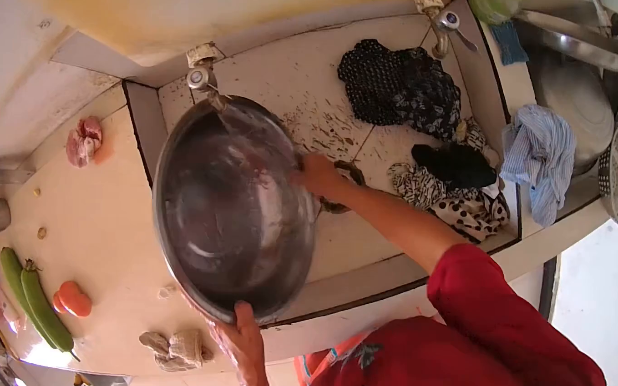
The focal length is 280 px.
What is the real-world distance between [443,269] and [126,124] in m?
0.55

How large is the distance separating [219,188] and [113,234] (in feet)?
0.79

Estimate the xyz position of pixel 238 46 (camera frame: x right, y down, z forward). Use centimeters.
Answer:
(-14.8, -31.1, 51.9)

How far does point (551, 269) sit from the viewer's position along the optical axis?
120.2 centimetres

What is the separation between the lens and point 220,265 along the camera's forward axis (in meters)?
0.44

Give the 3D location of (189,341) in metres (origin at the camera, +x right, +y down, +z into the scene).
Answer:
(-0.243, 0.293, 0.463)

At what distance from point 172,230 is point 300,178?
0.793 ft

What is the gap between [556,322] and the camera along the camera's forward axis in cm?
112.9

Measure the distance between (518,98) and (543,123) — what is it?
9.2 centimetres

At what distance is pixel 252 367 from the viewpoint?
0.30 m

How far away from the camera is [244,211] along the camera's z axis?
511 mm

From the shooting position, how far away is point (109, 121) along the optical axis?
1.365 feet

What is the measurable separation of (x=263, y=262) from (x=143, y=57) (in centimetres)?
38.6

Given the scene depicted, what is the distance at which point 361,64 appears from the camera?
1.613 feet

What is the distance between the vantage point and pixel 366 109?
534 mm

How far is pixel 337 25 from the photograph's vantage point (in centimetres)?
51.3

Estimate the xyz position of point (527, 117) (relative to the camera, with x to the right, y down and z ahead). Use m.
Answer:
(0.386, -0.142, 0.370)
